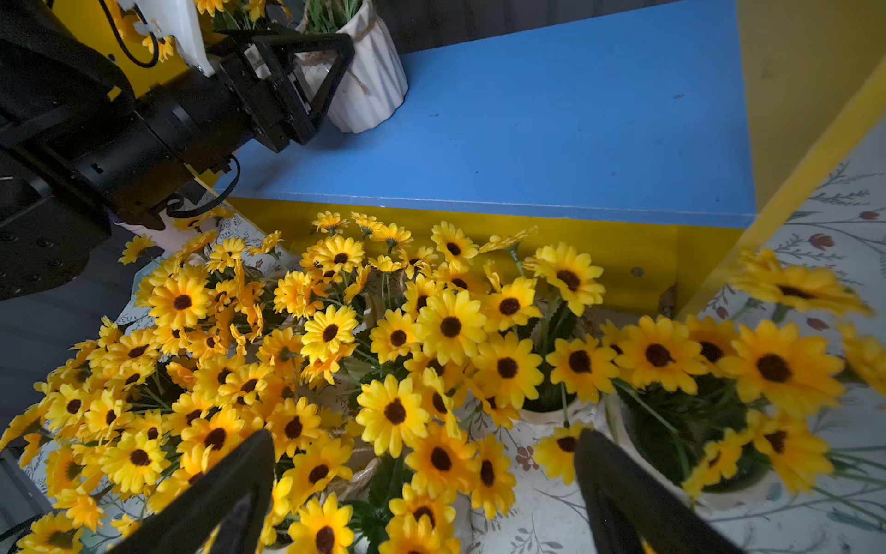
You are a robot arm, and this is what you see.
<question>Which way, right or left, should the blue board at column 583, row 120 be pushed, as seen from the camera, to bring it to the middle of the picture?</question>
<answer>Left.</answer>
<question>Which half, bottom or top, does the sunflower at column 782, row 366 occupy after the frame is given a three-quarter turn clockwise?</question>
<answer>Top.</answer>
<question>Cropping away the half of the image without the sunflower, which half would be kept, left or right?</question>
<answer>Right.</answer>
